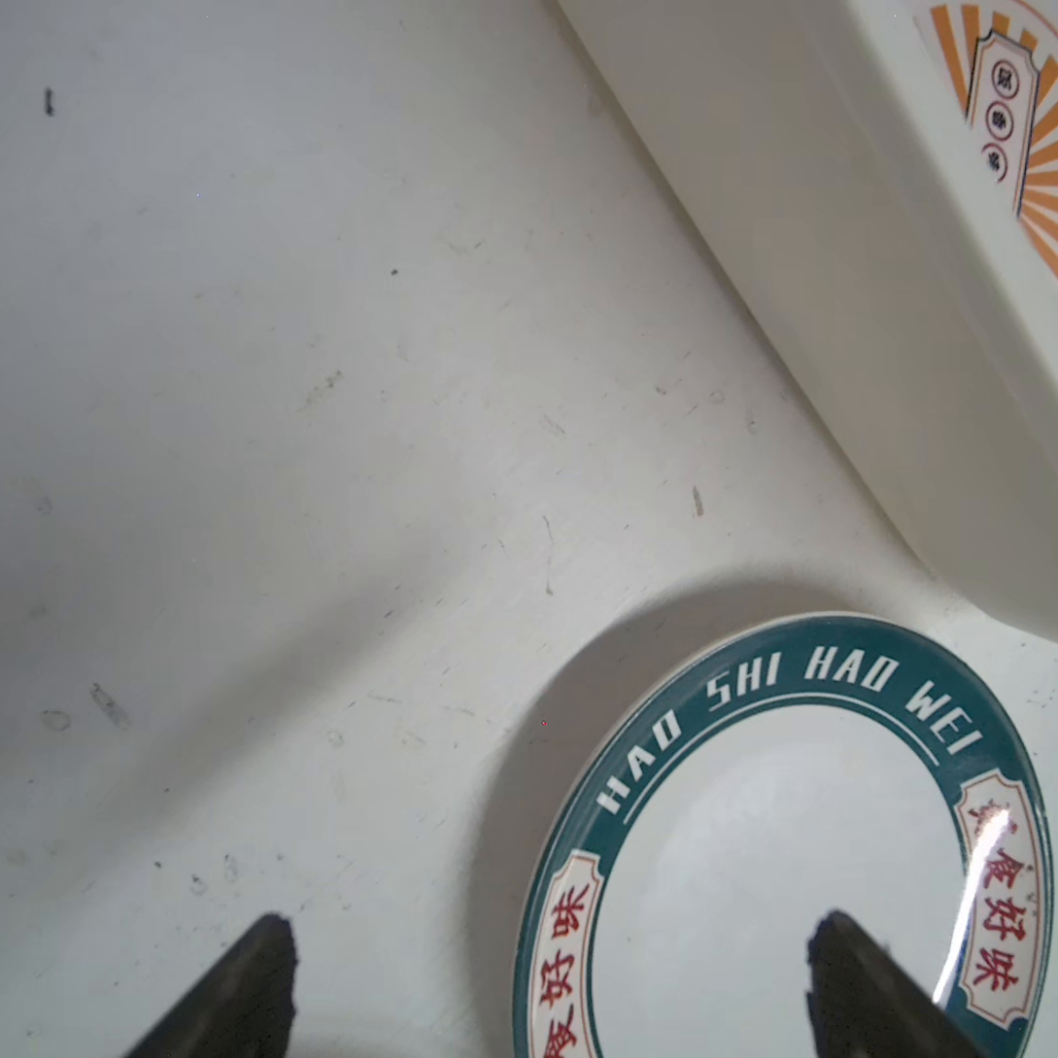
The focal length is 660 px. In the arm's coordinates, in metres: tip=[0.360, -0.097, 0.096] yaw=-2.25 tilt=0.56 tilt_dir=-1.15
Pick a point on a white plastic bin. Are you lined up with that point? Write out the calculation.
White plastic bin: at (810, 103)
Going straight down, the gripper lands at: (457, 782)
Error right in the picture ≈ 0.049 m
Error up in the picture ≈ 0.127 m
Picture right, in the arm's axes = (cos(yaw), sin(yaw)) = (cos(-2.25), sin(-2.25)) = (-0.628, -0.778)
Picture up, in the arm's axes = (-sin(yaw), cos(yaw)) = (0.778, -0.628)
Move = error right × picture right + error up × picture up = 0.049 × (-0.628, -0.778) + 0.127 × (0.778, -0.628) = (0.068, -0.118) m
Target = tip + move = (0.360, -0.097) + (0.068, -0.118) = (0.428, -0.215) m
Length of the move = √(0.068² + (-0.118)²) = 0.136 m
Lined up (within 0.02 m)? 0.136 ≥ 0.02, so no
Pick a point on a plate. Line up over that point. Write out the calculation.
Plate: at (817, 774)
Going straight down, the gripper lands at: (457, 782)
Error right in the picture ≈ 0.113 m
Error up in the picture ≈ -0.008 m
Picture right, in the arm's axes = (cos(yaw), sin(yaw)) = (cos(-2.25), sin(-2.25)) = (-0.628, -0.778)
Picture up, in the arm's axes = (-sin(yaw), cos(yaw)) = (0.778, -0.628)
Move = error right × picture right + error up × picture up = 0.113 × (-0.628, -0.778) + (-0.008) × (0.778, -0.628) = (-0.077, -0.083) m
Target = tip + move = (0.360, -0.097) + (-0.077, -0.083) = (0.283, -0.180) m
Length of the move = √((-0.077)² + (-0.083)²) = 0.113 m
Lined up before the move (within 0.02 m)? 0.113 ≥ 0.02, so no
